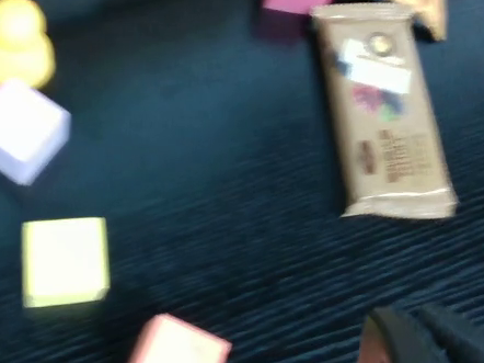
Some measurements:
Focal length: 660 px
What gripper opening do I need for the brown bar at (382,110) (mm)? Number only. 59
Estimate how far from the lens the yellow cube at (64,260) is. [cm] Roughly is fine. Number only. 32
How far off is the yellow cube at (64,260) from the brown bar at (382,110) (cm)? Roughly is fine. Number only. 21
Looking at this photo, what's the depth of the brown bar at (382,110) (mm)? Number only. 393
